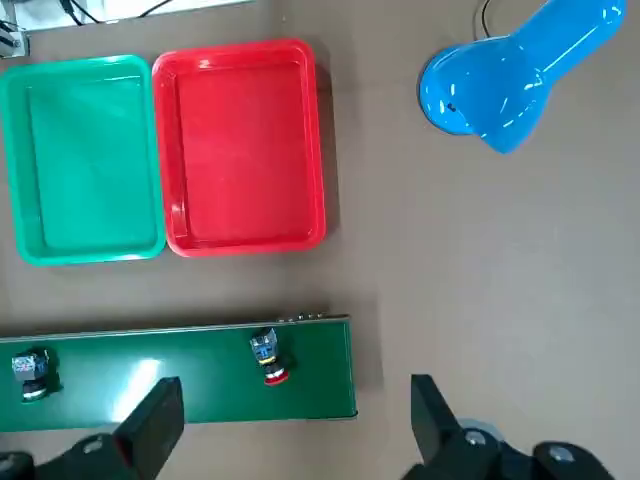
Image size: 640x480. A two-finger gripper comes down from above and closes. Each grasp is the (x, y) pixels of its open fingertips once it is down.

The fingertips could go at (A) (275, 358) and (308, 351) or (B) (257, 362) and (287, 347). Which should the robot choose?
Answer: B

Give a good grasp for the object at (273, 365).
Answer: [[256, 365], [289, 345]]

